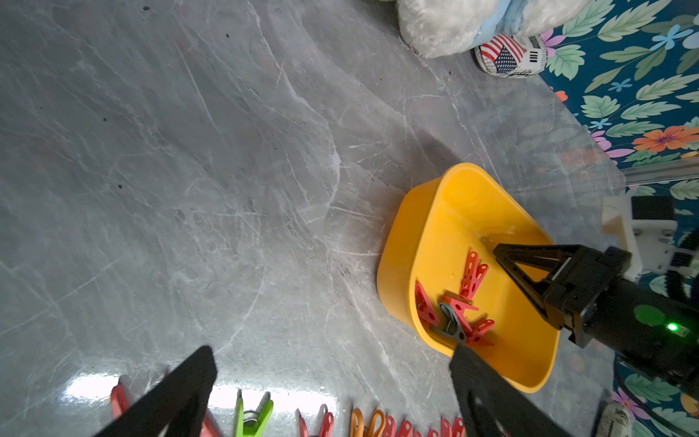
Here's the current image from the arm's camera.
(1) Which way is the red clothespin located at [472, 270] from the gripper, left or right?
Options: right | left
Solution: right
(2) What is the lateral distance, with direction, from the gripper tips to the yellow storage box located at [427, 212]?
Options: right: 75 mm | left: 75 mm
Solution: right: 75 mm
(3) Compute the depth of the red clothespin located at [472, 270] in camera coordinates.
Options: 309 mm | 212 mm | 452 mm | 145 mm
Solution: 309 mm
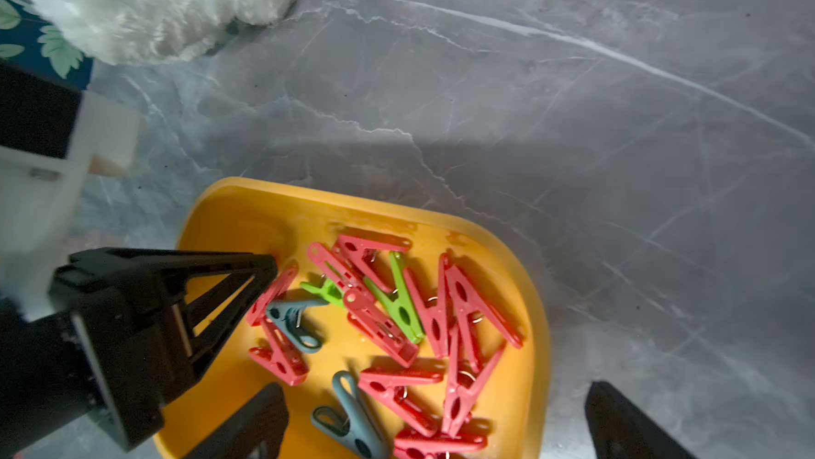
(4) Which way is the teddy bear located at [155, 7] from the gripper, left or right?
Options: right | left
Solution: left
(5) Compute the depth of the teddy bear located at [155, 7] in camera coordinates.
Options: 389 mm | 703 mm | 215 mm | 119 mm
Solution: 215 mm
